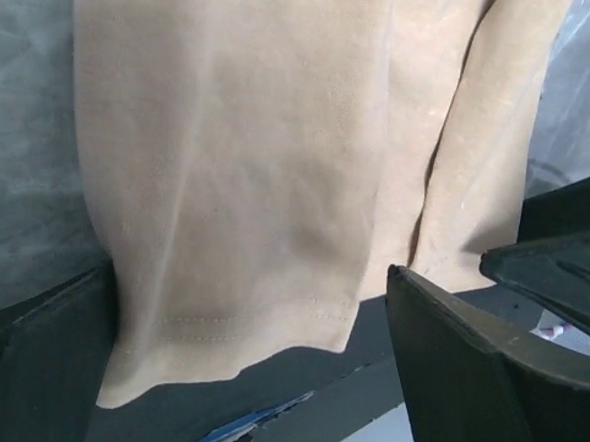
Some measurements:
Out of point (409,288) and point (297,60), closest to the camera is point (409,288).
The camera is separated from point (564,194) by 274 mm.
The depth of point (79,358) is 115 mm.
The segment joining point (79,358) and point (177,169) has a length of 57 mm.
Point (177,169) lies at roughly 137 mm from the camera.
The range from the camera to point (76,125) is 123 mm.
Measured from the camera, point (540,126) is 293 mm away.
